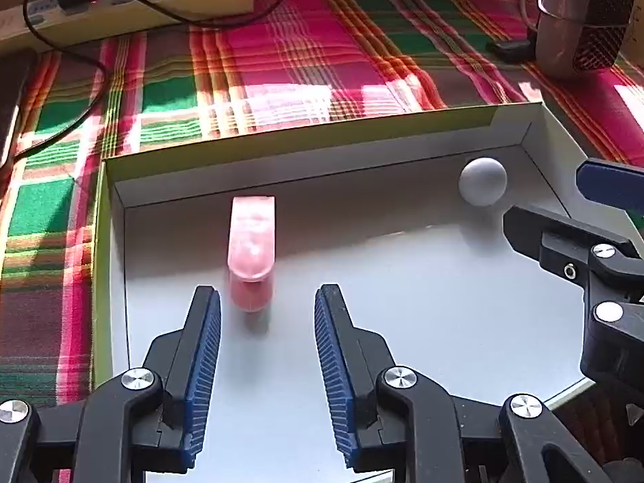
Operator: A curtain drawn across the picture starting from the left side would cover which first, the white ball seen at column 483, row 181 or the pink clip seen at column 252, row 252?
Robot: The pink clip
Operator: If we want the pink clip seen at column 252, row 252 and the white ball seen at column 483, row 181 less likely to touch, which way should the pink clip seen at column 252, row 252 be nudged sideways in the picture, right or left?
Robot: Left
